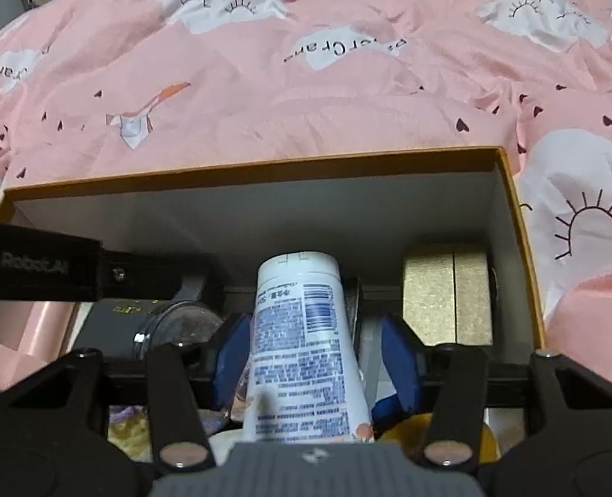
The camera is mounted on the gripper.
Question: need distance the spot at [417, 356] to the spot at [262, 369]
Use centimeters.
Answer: 11.2 centimeters

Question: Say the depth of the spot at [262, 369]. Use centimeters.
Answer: 20.0 centimeters

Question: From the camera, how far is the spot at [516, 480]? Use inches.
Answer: 2.0 inches

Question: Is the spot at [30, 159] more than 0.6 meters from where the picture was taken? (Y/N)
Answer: N

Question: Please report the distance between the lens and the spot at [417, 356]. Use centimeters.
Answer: 10.2 centimeters

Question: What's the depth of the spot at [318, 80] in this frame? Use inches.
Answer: 18.6 inches

